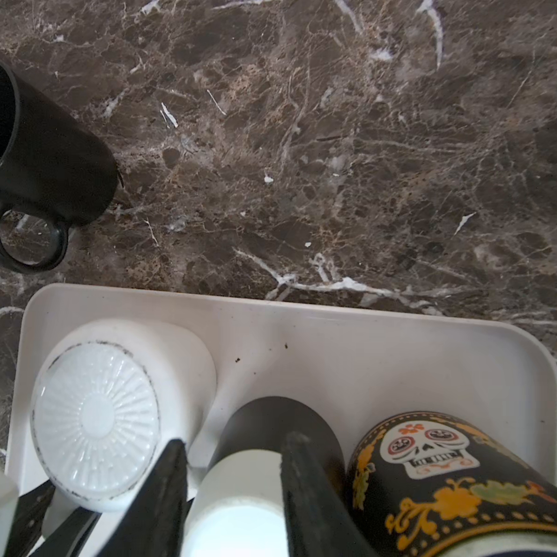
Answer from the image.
If I draw an arrow from the black mug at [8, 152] to the gripper, does it point right or left?
right
Are both of these false from the camera's view: 'the black mug is left of the gripper' and 'the gripper is right of the black mug'?
no
